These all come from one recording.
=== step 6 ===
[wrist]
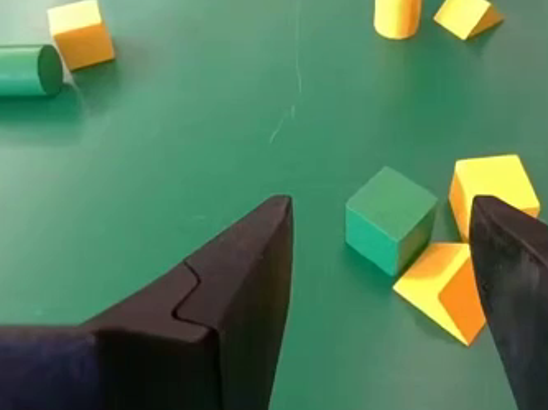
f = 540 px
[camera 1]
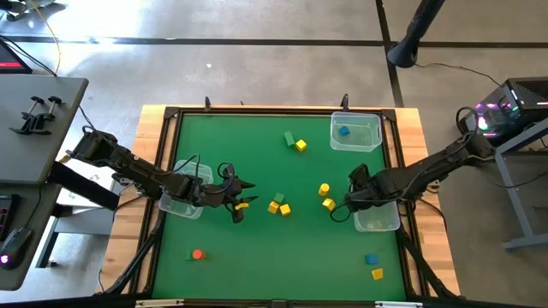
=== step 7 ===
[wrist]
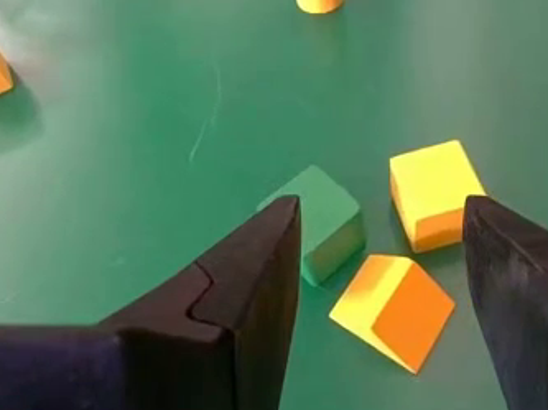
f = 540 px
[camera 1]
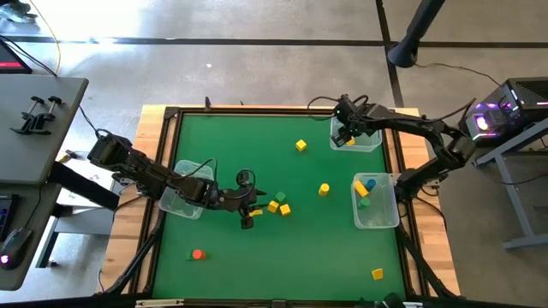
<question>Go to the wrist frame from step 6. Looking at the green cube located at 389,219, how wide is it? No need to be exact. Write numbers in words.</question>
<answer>thirty-nine millimetres</answer>
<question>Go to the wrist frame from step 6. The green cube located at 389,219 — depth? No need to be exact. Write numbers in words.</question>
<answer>two hundred twenty-five millimetres</answer>
